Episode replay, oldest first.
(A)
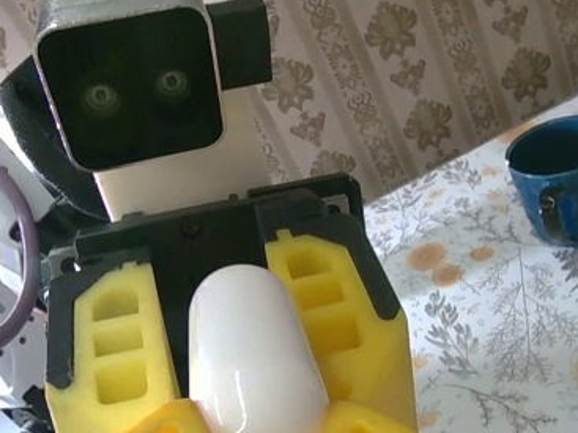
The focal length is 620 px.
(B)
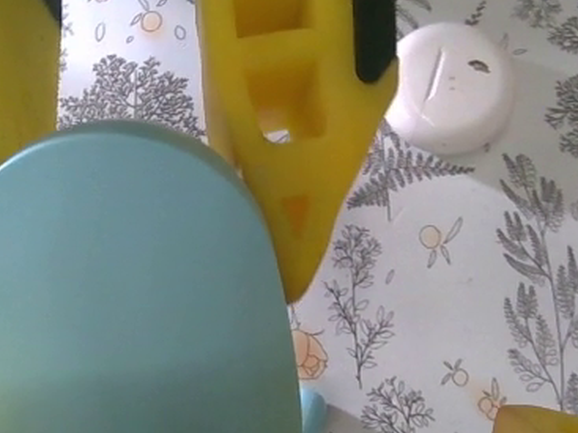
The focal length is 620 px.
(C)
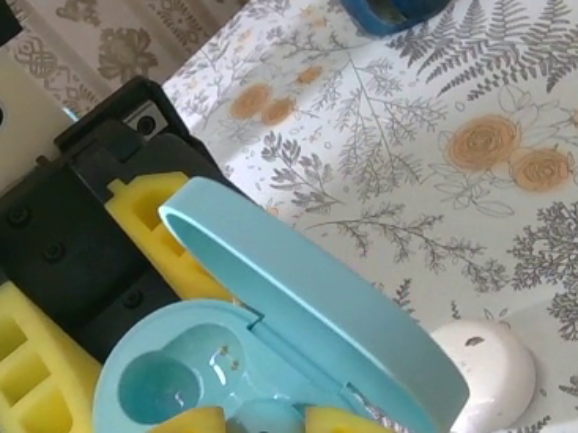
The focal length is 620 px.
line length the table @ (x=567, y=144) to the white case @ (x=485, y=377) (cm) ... 13.9
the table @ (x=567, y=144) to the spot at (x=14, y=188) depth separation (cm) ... 16.8
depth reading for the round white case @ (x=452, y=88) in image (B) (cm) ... 22.2
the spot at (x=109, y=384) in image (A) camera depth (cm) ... 12.4
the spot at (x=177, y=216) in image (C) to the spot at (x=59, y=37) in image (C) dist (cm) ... 59.5
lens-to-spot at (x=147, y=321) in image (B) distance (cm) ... 6.9
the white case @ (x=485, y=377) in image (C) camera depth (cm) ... 25.0
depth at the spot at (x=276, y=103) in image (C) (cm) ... 48.5
